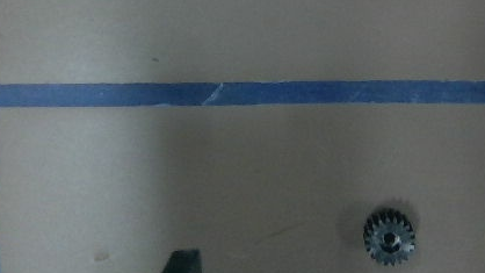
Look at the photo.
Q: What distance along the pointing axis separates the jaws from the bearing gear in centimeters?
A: 7.2
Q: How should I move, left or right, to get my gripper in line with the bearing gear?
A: right
